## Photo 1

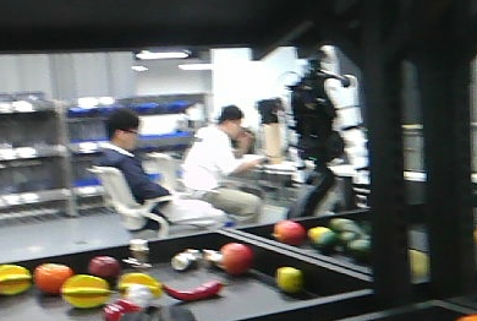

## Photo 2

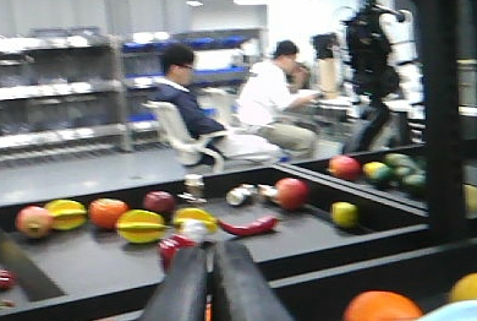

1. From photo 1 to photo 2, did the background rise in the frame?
Yes.
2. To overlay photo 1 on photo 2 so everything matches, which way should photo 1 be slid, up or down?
Up.
